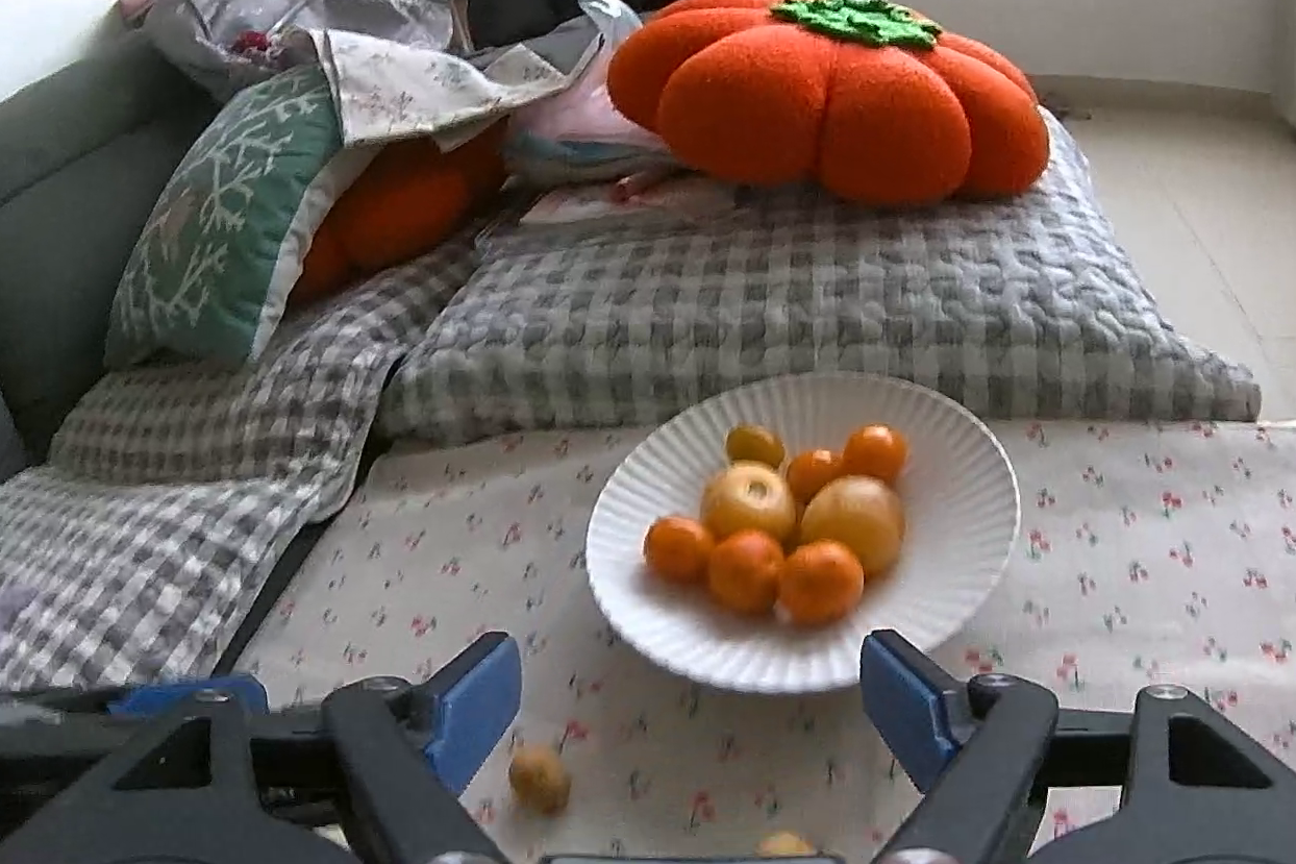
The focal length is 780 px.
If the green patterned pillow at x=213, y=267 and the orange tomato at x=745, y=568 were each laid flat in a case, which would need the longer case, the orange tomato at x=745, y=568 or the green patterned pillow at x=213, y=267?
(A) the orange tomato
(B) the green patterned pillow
(B) the green patterned pillow
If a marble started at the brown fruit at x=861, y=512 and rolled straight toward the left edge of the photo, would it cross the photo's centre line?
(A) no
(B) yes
(B) yes
